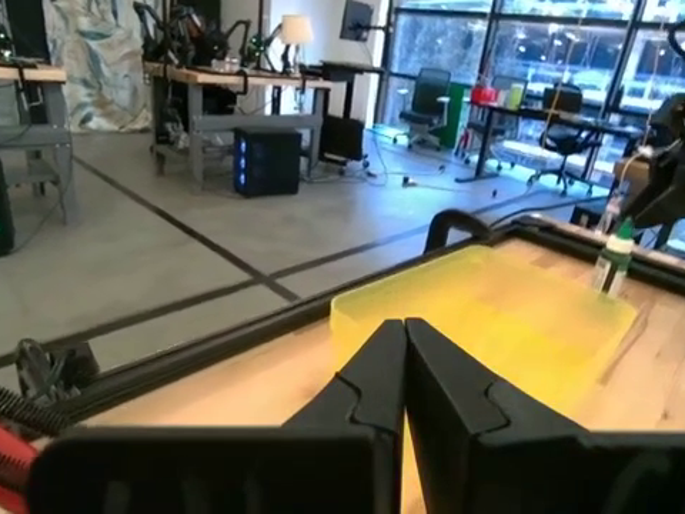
fingers to the yellow tray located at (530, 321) forward along the tool axis ... 14.5 inches
the yellow tray left/right of gripper ... right
